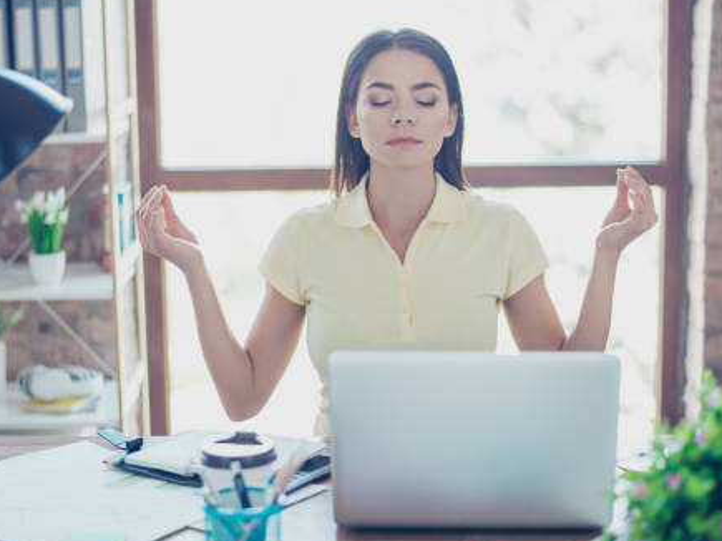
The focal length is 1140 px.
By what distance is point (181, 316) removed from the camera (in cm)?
322

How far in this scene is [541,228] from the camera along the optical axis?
10.2 ft

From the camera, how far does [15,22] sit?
270cm

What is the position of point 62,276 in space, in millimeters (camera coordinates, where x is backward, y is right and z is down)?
(-2785, -731, 14)

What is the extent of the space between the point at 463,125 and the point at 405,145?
7.7 inches

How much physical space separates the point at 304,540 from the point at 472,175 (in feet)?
5.91

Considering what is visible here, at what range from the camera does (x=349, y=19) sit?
10.1 ft

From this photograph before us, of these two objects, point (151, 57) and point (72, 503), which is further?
point (151, 57)

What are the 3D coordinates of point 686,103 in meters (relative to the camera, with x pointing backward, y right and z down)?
(-3.03, 0.87, -0.44)

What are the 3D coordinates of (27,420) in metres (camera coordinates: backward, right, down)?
(-2.72, -0.80, 0.36)

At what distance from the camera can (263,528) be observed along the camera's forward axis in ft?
4.00

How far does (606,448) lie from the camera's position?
50.9 inches

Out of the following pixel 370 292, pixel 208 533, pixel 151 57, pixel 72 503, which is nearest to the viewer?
pixel 208 533

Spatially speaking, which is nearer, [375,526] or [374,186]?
[375,526]

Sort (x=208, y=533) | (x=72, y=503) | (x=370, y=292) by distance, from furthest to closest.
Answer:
1. (x=370, y=292)
2. (x=72, y=503)
3. (x=208, y=533)

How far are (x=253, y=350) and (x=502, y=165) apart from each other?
1.25m

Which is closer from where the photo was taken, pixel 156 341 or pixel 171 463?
pixel 171 463

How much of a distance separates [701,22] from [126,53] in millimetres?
1474

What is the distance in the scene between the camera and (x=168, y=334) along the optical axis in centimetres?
317

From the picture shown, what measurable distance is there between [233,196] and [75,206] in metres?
0.42

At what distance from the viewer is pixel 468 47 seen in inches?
120

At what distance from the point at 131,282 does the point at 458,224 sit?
4.31 feet

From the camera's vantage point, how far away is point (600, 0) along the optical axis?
3047 mm
